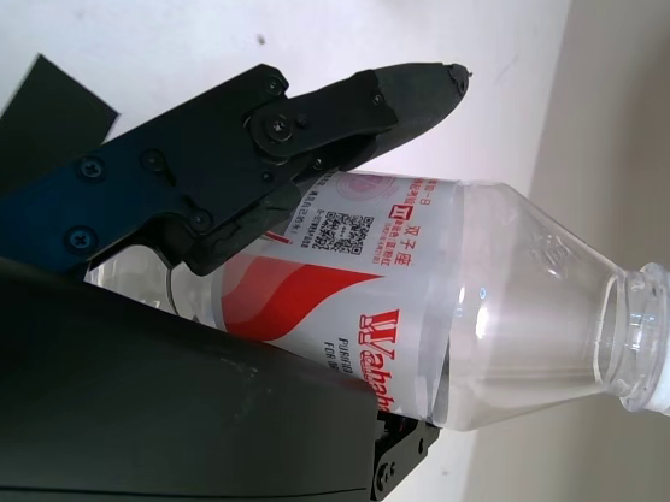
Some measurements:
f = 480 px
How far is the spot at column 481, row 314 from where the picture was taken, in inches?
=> Somewhere near 3.5 in.
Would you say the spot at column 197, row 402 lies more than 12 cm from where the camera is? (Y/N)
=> N
